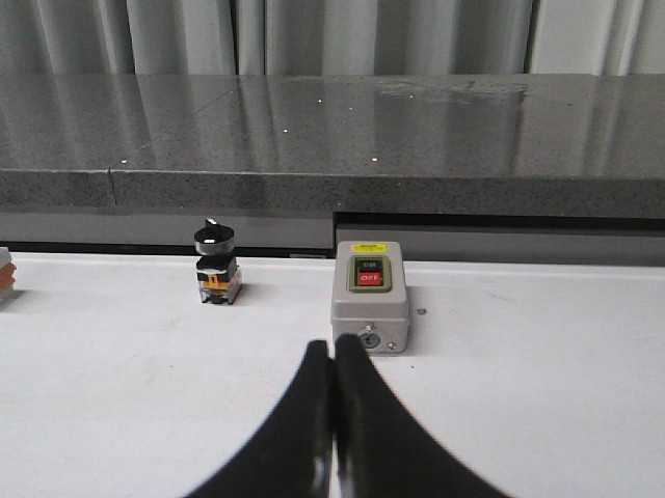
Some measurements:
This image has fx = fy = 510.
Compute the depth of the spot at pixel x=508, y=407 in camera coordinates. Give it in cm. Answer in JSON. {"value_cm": 34.7}
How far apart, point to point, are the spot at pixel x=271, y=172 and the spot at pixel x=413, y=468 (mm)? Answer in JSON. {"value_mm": 449}
